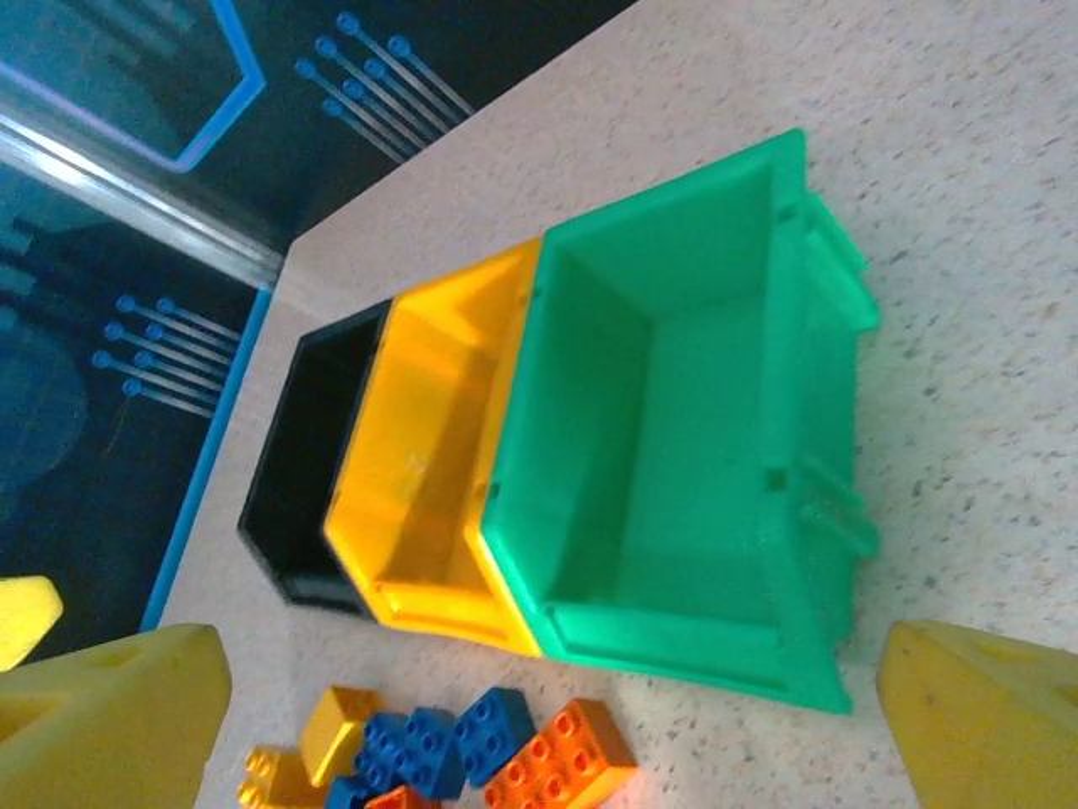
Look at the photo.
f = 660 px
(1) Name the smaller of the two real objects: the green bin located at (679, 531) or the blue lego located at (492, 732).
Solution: The blue lego
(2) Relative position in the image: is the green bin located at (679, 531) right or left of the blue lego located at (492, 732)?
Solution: Right
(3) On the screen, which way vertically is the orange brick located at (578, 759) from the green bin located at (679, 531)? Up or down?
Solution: Down
